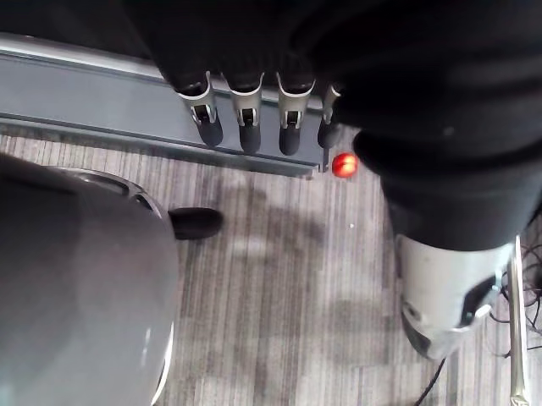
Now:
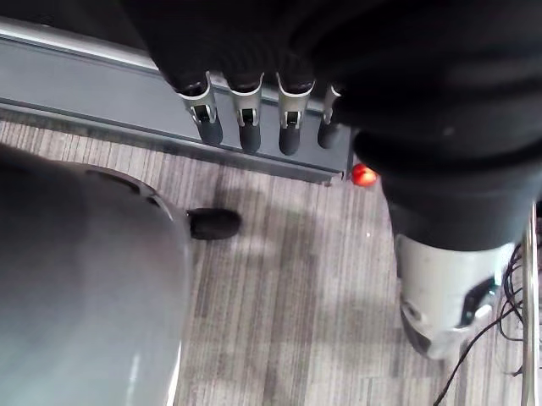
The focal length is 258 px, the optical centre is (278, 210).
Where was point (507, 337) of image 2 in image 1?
[497, 320]
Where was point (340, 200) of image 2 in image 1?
[322, 193]
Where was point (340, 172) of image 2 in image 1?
[317, 165]
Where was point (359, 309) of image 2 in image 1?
[346, 300]
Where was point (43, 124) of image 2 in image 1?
[15, 132]
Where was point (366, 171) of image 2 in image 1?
[345, 162]
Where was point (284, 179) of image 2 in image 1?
[265, 175]
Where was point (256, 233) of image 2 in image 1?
[239, 230]
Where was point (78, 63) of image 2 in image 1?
[41, 69]
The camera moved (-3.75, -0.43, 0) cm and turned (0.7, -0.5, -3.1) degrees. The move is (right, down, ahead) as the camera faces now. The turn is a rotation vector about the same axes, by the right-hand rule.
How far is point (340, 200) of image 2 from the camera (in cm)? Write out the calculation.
In image 1: (322, 193)
Lens distortion: small
Corrected for the turn = (322, 193) rotated by (-0.7, 0.5, 3.1) degrees = (325, 199)
Disparity in x = 325 - 340 = -15 px
Pixels from centre = 325 - 278 = 47 px
Depth = (focal length * move right - pixels from centre * move ahead) / disparity = (258 * (-3.75) - 47 * 0) / (-15) = (-967.5 - 0) / (-15) = -967.5 / (-15) = 64.5 cm
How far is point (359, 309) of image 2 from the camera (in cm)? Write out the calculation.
In image 1: (346, 300)
Lens distortion: small
Corrected for the turn = (346, 300) rotated by (-0.7, 0.5, 3.1) degrees = (344, 307)
Disparity in x = 344 - 359 = -15 px
Pixels from centre = 344 - 278 = 66 px
Depth = (focal length * move right - pixels from centre * move ahead) / disparity = (258 * (-3.75) - 66 * 0) / (-15) = (-967.5 - 0) / (-15) = -967.5 / (-15) = 64.5 cm
